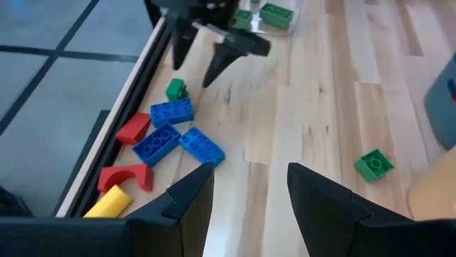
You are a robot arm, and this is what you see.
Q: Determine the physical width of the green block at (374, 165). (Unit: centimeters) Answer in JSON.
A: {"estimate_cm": 3.8}
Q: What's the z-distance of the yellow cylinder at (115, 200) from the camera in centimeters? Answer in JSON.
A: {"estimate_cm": 28.2}
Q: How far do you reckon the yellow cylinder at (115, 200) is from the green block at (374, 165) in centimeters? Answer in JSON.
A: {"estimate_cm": 33.8}
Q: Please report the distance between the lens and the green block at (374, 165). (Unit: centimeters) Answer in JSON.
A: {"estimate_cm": 30.6}
